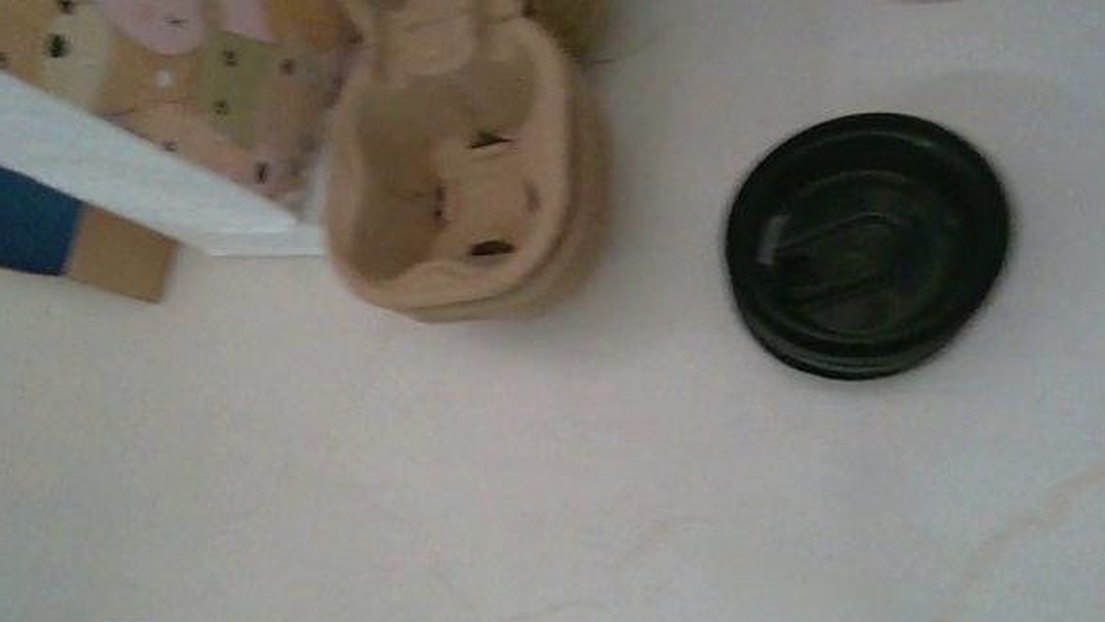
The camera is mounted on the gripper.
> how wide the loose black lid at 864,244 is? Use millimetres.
93 mm
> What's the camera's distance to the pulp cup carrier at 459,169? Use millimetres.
320 mm
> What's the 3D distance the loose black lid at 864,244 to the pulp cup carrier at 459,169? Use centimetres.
16.3 cm
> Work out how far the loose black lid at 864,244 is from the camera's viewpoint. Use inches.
10.4 in
